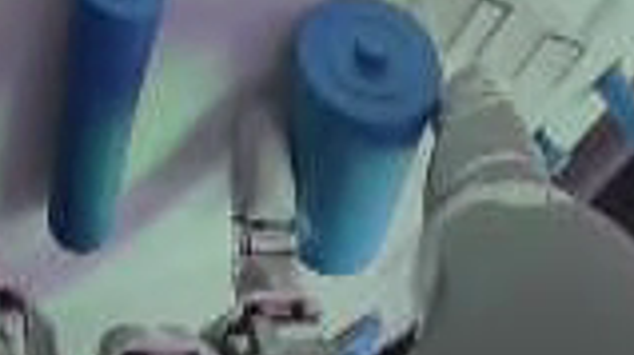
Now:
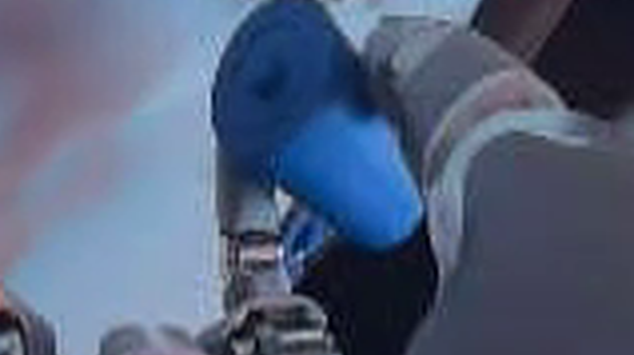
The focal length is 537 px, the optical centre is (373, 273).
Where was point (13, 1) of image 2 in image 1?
[206, 125]
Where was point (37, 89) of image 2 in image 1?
[192, 204]
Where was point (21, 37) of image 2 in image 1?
[199, 157]
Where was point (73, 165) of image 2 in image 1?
[192, 274]
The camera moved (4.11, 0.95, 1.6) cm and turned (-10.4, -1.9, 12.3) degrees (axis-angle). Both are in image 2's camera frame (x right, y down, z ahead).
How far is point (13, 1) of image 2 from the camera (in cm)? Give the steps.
Same point in image 1: (206, 125)
Lens distortion: too large to triangulate
Depth: about 10.4 cm
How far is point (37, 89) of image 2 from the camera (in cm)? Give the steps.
Same point in image 1: (192, 204)
Lens distortion: too large to triangulate
Depth: about 12.8 cm
